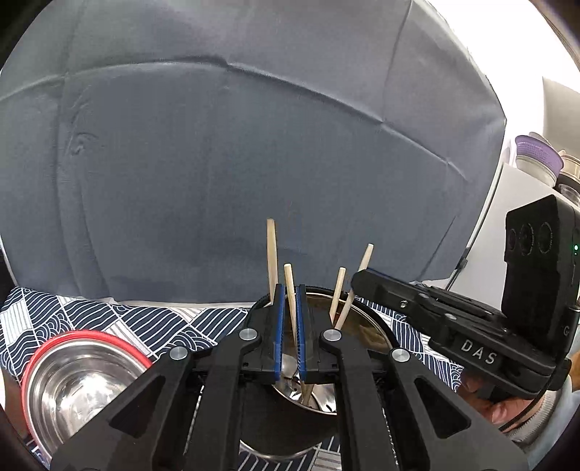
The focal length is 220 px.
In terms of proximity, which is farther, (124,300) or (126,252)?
(124,300)

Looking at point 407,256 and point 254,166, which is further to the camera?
point 407,256

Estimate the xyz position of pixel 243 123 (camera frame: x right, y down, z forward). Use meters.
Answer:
(-0.047, -0.116, 0.205)

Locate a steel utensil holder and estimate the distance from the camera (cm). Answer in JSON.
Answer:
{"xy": [366, 326], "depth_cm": 15.7}

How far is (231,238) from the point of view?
0.893ft

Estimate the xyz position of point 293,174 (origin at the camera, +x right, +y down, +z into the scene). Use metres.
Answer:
(0.004, -0.073, 0.256)

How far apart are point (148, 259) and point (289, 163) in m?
0.213

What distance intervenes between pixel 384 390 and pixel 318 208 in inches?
9.91

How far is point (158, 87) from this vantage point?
152 mm

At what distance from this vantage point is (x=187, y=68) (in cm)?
15.3

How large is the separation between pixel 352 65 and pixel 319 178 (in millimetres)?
156

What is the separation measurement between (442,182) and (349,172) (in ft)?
0.829

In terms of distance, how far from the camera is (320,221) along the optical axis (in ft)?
1.011

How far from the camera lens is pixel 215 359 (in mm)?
64

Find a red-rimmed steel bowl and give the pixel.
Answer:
[78, 377]

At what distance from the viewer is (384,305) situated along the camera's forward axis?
0.126 meters

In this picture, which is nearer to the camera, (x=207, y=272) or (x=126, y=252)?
(x=126, y=252)

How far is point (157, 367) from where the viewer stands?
2.21 inches

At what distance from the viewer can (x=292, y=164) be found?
0.250 m
